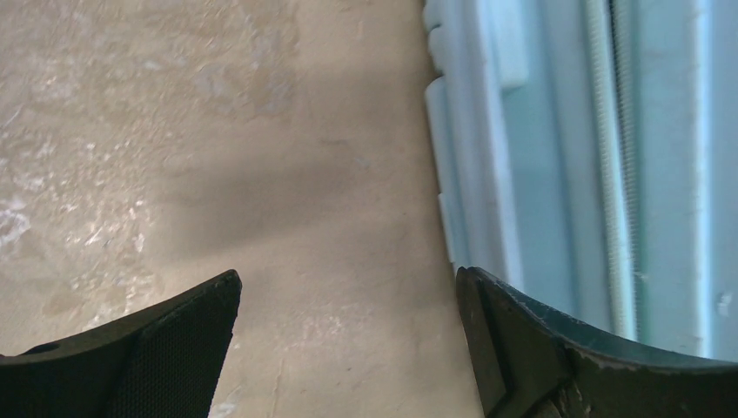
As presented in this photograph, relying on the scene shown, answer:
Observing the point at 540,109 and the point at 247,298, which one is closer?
the point at 540,109

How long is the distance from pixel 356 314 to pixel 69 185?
157 mm

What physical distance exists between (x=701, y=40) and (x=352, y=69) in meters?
0.151

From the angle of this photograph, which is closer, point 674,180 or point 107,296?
point 674,180

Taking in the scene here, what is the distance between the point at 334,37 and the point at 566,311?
175 millimetres

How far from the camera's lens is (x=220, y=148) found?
7.36 inches

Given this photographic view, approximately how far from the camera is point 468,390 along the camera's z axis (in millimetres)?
261

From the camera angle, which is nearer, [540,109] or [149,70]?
[540,109]

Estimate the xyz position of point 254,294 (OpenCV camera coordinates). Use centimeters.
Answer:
(-6.5, 4.4, 20.1)

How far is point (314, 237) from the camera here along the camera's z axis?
209 millimetres

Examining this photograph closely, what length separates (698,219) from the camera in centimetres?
10.6

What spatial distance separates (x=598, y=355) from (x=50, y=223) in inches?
8.29

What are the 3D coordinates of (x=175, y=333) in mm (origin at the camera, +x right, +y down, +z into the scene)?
(-51, 31, 94)

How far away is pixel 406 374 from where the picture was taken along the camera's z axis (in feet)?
0.791

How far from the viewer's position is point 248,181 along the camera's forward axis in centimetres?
19.4

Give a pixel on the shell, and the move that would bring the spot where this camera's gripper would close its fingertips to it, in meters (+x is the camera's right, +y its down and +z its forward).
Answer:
(557, 157), offset (0.074, -0.044, -0.013)

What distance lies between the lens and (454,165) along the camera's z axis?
180 mm

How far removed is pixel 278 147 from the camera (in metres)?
0.197
